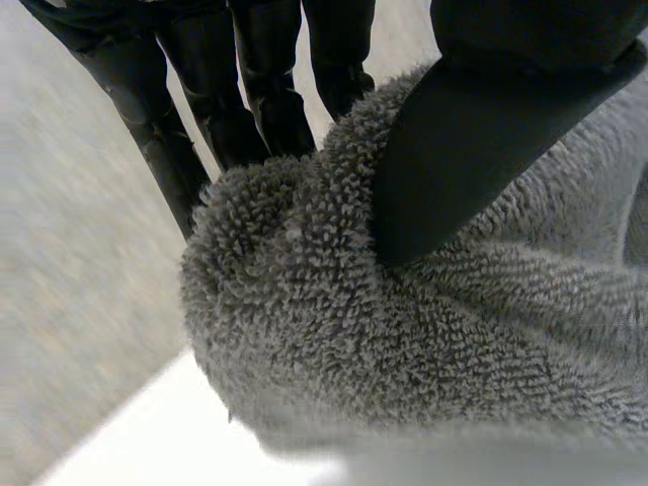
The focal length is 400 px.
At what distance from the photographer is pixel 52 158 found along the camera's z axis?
0.563 meters

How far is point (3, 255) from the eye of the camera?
1.776 ft

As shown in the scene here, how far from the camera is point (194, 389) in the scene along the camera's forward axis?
1.762 feet

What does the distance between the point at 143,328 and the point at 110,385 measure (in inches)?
3.79

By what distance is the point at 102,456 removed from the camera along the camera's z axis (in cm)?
52.6

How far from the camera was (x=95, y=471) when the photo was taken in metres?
0.503

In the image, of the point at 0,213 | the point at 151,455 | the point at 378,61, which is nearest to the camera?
the point at 151,455

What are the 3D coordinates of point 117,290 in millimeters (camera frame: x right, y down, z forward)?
(-320, 68, 611)

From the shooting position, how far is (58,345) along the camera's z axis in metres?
0.575

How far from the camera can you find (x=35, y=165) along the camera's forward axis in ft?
1.818

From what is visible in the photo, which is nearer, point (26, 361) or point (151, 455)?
point (151, 455)

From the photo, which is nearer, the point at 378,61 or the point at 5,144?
the point at 5,144

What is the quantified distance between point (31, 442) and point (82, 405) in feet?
0.244

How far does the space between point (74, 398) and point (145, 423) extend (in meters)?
0.142

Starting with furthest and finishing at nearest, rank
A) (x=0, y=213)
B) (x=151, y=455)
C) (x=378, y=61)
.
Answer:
(x=378, y=61)
(x=0, y=213)
(x=151, y=455)

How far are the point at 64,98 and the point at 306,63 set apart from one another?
0.407m

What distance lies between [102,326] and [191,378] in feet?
0.544

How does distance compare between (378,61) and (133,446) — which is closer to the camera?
(133,446)

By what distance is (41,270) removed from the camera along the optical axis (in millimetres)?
562

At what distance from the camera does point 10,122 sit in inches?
21.18

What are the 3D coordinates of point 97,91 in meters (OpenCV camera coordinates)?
(-0.337, -0.230, 0.584)

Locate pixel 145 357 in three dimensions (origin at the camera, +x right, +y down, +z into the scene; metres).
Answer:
(-0.287, 0.179, 0.632)

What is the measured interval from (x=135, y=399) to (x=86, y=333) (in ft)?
0.420
